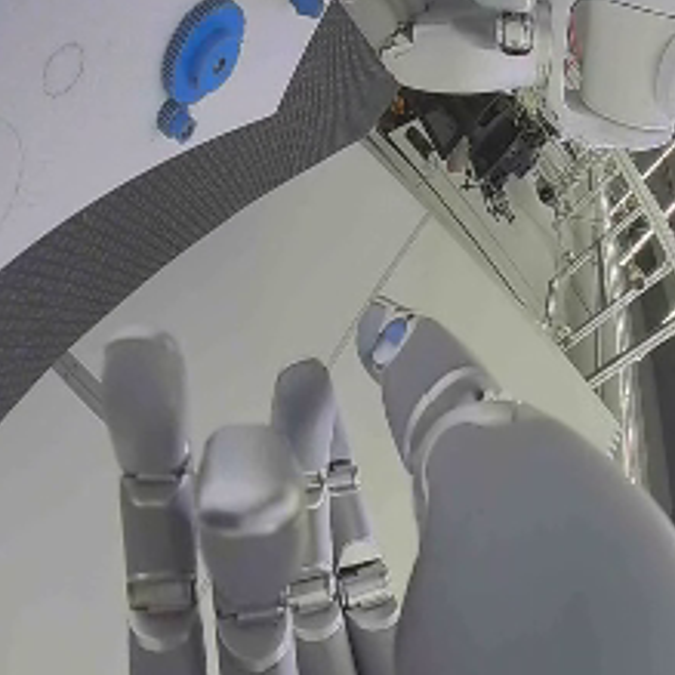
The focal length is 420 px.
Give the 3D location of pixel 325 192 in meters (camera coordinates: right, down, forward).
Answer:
(-0.052, -0.400, 1.465)

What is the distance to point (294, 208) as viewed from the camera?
1.42 m

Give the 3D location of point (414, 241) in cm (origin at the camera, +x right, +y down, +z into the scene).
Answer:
(26.7, -28.1, 151.8)

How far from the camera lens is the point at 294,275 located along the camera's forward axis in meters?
1.44

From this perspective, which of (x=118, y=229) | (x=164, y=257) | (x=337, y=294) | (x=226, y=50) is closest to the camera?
(x=226, y=50)

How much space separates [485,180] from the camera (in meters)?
2.07

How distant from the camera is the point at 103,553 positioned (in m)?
1.13

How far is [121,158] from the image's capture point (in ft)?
0.96

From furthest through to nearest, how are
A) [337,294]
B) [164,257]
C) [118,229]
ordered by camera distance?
[337,294] → [164,257] → [118,229]

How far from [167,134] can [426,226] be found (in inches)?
51.76

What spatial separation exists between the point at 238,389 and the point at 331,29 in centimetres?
103.9

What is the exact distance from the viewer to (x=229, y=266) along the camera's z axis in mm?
1342

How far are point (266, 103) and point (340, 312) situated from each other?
3.533 ft

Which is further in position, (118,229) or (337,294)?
(337,294)

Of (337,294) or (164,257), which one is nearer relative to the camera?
(164,257)

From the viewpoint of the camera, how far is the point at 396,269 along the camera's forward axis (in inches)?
59.44

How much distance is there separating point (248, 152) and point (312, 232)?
0.96 metres

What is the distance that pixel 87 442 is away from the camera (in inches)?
45.47

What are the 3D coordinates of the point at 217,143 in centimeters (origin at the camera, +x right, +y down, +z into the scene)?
(-12.4, -15.9, 42.1)

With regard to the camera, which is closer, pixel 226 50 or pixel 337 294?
pixel 226 50

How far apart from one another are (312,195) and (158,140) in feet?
3.80

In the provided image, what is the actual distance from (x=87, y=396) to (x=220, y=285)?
0.47 metres

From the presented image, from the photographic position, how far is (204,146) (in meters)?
0.40
